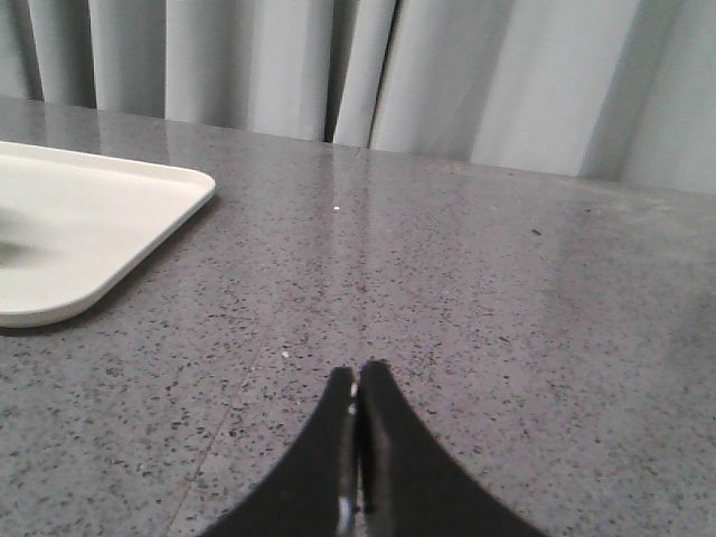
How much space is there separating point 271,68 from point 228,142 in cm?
10.1

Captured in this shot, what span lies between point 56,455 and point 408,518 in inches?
7.01

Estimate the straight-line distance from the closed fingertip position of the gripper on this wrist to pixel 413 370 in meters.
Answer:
0.150

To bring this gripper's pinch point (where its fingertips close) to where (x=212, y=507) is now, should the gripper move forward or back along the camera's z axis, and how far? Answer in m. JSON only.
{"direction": "forward", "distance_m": 0.067}

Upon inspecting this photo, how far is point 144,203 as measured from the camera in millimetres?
403

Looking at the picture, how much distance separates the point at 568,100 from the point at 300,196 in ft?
1.075

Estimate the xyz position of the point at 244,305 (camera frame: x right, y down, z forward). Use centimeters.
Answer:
(-6.0, 2.7, 29.8)

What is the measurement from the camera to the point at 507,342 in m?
0.294

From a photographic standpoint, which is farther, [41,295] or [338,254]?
[338,254]

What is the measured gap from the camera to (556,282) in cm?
36.9

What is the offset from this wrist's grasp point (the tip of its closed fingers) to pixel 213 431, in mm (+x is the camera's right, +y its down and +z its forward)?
(-58, 36, 98)

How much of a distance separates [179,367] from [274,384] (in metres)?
0.043

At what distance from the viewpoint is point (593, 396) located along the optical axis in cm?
26.1

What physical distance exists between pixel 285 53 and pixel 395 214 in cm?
26.0

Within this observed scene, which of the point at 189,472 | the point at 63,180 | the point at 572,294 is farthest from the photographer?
the point at 63,180

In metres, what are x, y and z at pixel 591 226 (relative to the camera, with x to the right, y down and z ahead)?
(0.203, -0.025, 0.476)

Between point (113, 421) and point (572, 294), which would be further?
point (572, 294)

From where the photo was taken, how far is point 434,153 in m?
0.651

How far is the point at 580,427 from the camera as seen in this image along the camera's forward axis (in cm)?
24.0

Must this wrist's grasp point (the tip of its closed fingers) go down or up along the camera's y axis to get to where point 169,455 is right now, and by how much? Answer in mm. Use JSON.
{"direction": "down", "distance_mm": 41}

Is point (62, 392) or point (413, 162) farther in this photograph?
point (413, 162)

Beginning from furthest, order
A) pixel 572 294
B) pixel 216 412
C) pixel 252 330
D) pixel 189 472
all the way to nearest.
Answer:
pixel 572 294 > pixel 252 330 > pixel 216 412 > pixel 189 472

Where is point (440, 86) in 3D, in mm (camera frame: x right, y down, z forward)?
(95, -187, 610)

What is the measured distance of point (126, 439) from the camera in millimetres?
206

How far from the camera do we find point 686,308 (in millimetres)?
356

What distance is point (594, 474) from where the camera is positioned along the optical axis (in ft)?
0.711
